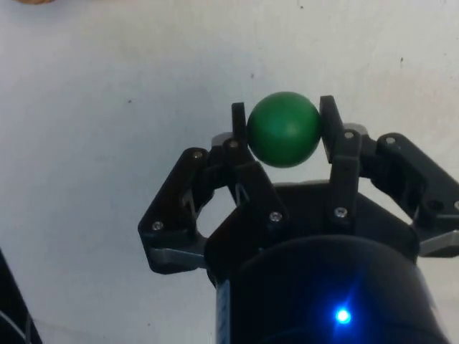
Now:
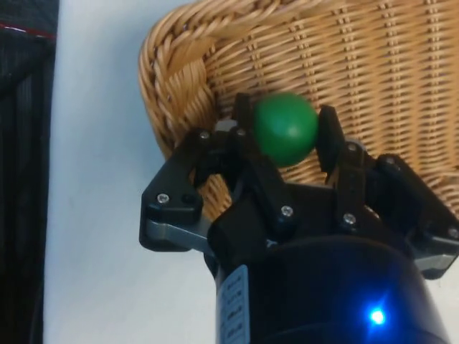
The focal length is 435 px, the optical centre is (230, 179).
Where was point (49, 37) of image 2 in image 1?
out of view
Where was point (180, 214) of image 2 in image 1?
moved
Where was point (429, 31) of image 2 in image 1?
out of view
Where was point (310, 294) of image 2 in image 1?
on the gripper
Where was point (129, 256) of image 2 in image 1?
out of view
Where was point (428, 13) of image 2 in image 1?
out of view
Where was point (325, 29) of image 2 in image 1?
out of view
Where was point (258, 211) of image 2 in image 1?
moved
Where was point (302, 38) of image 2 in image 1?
out of view
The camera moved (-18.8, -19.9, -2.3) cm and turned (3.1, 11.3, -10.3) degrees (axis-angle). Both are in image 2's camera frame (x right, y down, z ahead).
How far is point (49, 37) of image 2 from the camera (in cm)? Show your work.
In image 1: out of view, so can't triangulate
Depth ≈ 103.1 cm
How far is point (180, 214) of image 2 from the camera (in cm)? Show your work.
In image 1: it moved, so can't triangulate
Depth ≈ 15.4 cm
